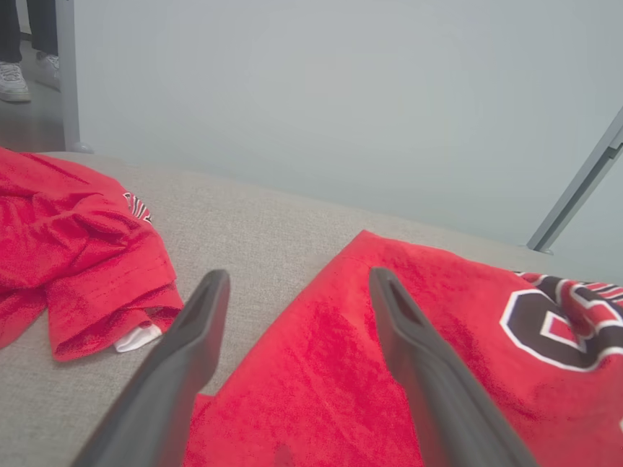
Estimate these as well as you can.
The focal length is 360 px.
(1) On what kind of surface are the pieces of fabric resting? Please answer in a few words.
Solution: A plain grey surface
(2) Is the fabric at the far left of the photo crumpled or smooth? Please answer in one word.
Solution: Crumpled
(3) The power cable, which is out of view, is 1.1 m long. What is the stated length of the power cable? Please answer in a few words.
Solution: 1.1 m
(4) Give the depth of the spot at x=27, y=263 relative to the camera. Round it.
Solution: approximately 18 cm
(5) depth of the spot at x=1, y=16
Round it.
Solution: approximately 117 cm
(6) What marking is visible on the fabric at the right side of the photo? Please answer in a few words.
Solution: A black shape with a white outline
(7) In terms of distance from the camera, by what margin does the garment at x=349, y=382 exceed the spot at x=13, y=439? Round it.
Solution: approximately 5 cm
